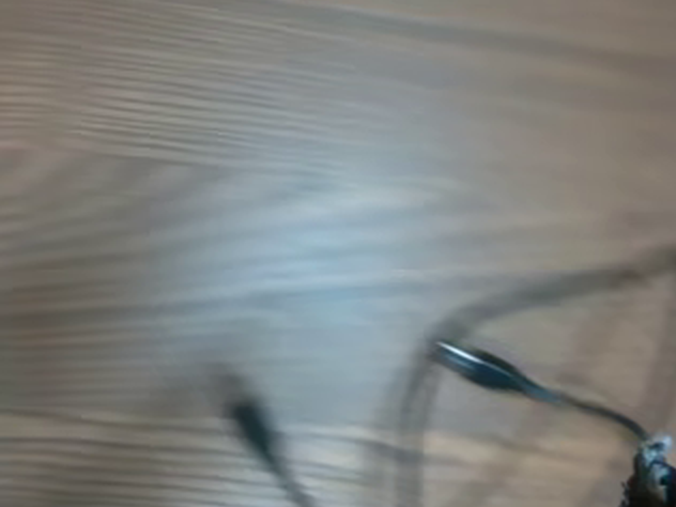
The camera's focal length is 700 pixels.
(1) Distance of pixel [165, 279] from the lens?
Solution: About 0.330 m.
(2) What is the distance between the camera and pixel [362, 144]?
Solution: About 0.358 m.
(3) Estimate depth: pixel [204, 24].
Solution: About 0.345 m.
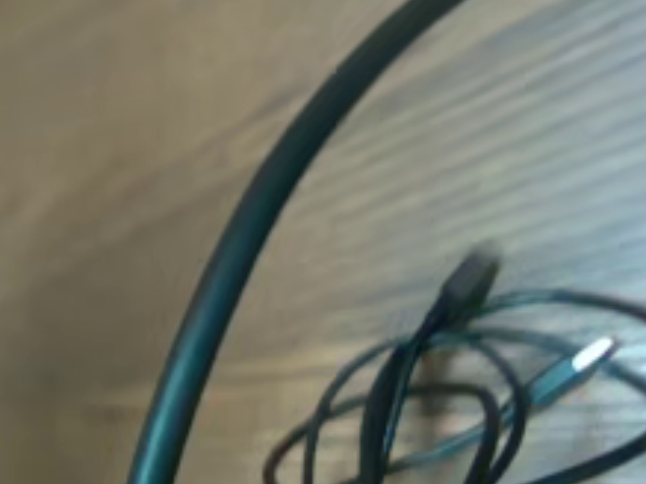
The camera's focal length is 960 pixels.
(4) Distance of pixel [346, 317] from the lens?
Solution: About 0.431 m.
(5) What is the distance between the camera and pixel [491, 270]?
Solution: About 0.403 m.
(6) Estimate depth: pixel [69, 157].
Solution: About 0.518 m.
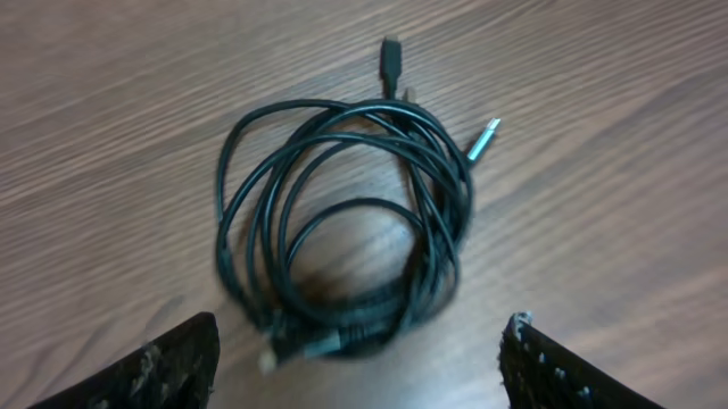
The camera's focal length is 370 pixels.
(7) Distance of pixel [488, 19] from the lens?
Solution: About 0.239 m.
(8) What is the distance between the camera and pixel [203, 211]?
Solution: About 0.227 m.
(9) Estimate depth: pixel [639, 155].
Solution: About 0.236 m.
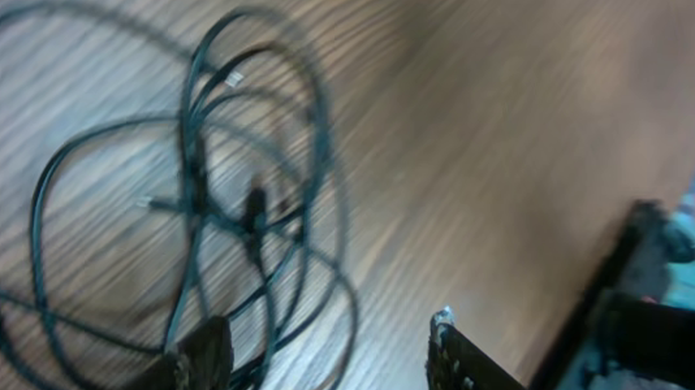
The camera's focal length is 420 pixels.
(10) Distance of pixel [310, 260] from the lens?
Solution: About 0.293 m.
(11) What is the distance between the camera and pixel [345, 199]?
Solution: About 0.307 m.
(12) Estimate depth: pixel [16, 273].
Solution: About 0.217 m.
